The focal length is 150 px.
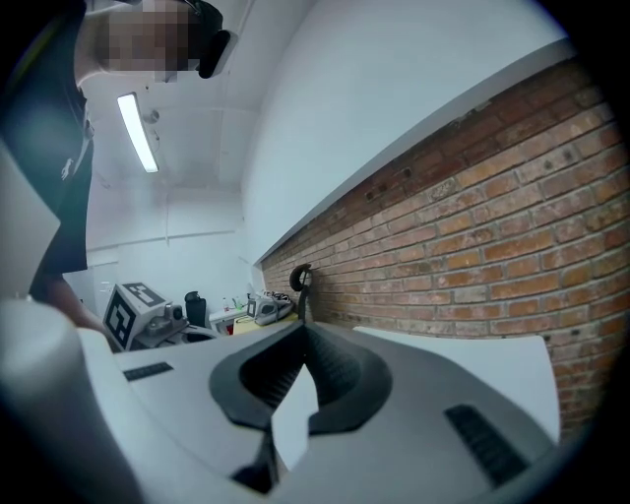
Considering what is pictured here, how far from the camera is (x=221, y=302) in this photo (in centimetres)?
203.2

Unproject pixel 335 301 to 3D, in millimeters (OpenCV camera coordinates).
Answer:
(130, 306, 879)

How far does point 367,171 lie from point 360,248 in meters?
0.337

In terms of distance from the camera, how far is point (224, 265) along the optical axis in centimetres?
219.3

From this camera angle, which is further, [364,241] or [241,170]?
[241,170]

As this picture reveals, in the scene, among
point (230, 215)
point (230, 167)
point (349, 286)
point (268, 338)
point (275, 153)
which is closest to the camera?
point (268, 338)

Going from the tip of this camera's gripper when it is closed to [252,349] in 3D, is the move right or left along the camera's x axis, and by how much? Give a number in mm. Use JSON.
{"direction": "left", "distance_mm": 24}

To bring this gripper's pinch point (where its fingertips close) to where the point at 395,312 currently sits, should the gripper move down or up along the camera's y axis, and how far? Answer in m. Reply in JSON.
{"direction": "down", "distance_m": 0.200}

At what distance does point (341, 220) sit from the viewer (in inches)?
30.25

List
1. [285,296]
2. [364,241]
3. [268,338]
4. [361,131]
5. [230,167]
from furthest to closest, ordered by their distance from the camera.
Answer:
[230,167], [285,296], [364,241], [361,131], [268,338]

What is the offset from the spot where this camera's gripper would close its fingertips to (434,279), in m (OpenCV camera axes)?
(0.412, 0.039, 0.312)

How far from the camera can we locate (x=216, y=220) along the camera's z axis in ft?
7.406

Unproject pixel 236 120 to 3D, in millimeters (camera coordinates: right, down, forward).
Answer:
(-922, -1569, 1328)

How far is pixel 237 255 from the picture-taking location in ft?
7.654

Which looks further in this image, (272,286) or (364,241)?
(272,286)

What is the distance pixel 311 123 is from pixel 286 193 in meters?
0.458

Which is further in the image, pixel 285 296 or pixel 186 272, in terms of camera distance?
pixel 186 272

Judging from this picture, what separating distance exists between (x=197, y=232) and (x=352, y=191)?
249.1 centimetres

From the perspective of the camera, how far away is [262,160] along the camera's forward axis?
135.3 centimetres

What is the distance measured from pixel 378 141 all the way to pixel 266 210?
3.926 feet

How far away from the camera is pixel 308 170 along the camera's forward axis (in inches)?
28.42

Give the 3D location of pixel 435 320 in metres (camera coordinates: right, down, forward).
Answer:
(0.427, 0.242, 0.412)

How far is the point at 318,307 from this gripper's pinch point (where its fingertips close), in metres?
1.002

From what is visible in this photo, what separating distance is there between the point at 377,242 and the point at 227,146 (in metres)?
2.296

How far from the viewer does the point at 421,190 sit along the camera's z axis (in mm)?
421

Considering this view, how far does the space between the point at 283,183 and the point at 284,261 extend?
2.483ft

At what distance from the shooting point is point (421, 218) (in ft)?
1.437
